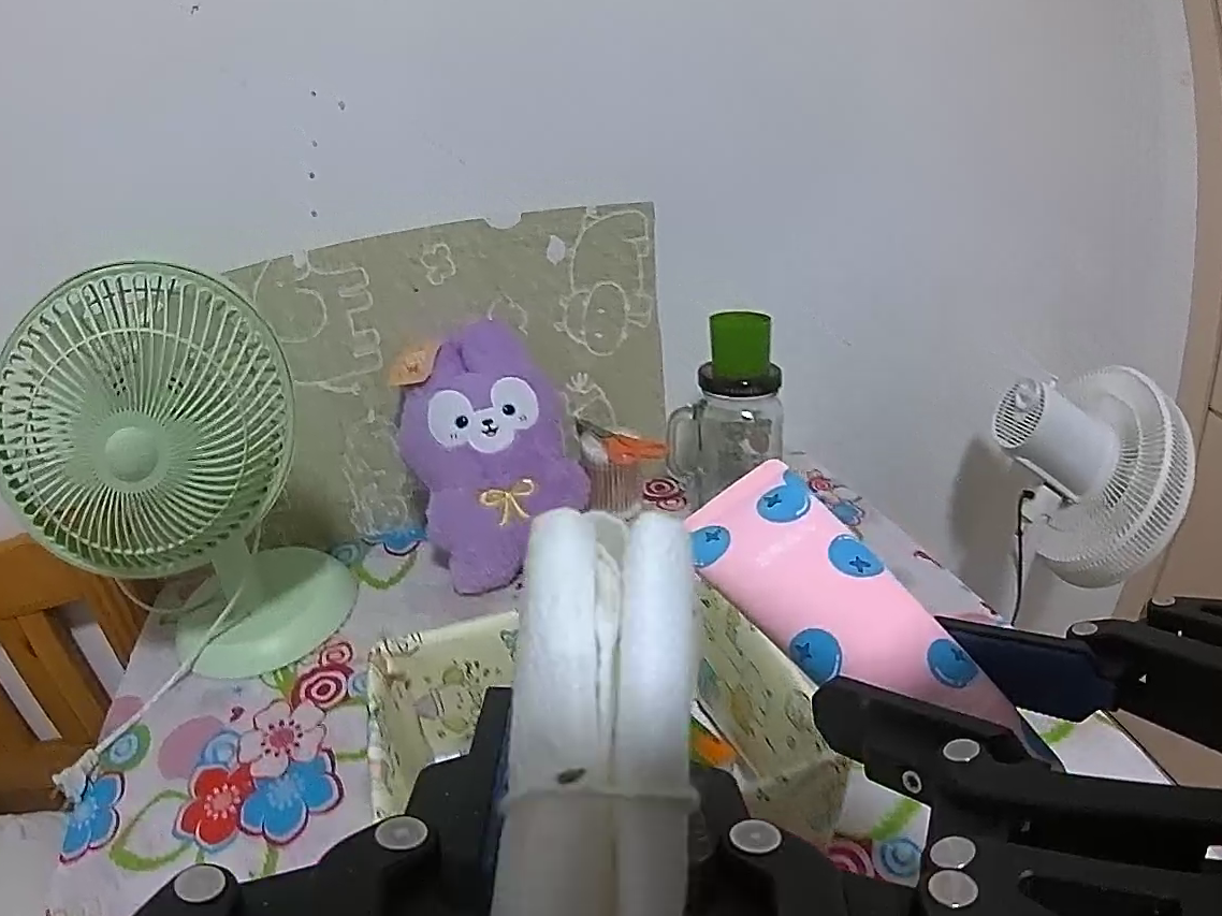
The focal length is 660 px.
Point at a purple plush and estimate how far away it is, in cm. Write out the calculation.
Position in the image: (481, 430)
Endpoints: (418, 477), (561, 429)
Apparent size = sqrt((561 - 418)^2 + (477 - 429)^2) = 151 px
Actual size ≈ 12.6 cm
Depth = focal length * actual size / apparent size = 660 * 12.6 / 151 = 55.1 cm
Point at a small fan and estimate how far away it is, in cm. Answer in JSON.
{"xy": [1107, 444], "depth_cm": 59.6}
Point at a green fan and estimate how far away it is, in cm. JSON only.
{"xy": [141, 395], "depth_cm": 32.1}
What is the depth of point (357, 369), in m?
0.573
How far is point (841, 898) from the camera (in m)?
0.066
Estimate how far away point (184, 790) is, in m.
0.373
